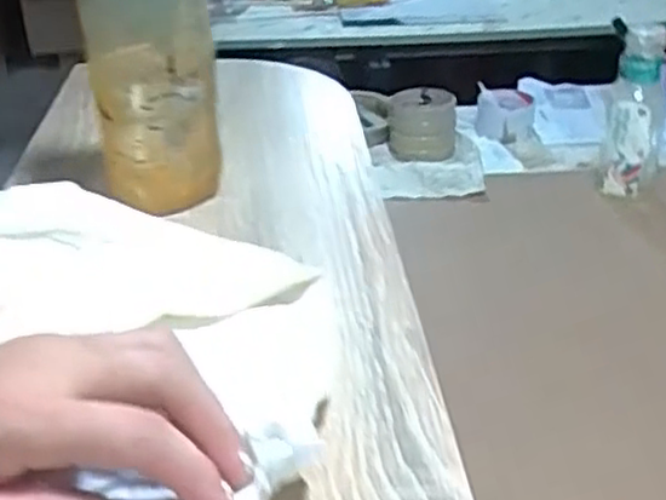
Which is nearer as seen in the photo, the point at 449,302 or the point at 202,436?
the point at 202,436

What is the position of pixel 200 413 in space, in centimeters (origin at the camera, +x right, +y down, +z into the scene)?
(-4.7, 5.7, 30.0)

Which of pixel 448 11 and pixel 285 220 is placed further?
pixel 448 11

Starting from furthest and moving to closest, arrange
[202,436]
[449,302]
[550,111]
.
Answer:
[550,111] → [449,302] → [202,436]

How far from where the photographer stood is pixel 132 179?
493mm

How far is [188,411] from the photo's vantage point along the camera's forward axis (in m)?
0.298

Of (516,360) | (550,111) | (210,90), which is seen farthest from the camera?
(550,111)

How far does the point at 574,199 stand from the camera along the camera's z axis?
3.598ft

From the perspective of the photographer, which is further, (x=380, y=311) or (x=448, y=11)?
(x=448, y=11)

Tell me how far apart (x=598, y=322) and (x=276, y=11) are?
1.237m

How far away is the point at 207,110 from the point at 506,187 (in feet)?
2.387

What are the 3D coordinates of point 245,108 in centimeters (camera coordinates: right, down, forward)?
(-6.7, -10.9, 64.4)

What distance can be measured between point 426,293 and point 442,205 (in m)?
0.117

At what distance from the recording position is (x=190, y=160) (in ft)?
1.620

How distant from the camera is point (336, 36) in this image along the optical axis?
6.060ft

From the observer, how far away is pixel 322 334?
41.1 cm

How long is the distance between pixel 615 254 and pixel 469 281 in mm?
170

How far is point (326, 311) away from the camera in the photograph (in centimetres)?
41.4

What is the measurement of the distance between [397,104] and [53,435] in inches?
41.16

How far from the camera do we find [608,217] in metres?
1.066

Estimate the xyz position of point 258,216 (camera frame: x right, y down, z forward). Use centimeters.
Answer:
(-4.6, -2.1, 51.7)

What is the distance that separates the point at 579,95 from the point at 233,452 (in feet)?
4.070

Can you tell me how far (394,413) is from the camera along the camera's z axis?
1.151 feet
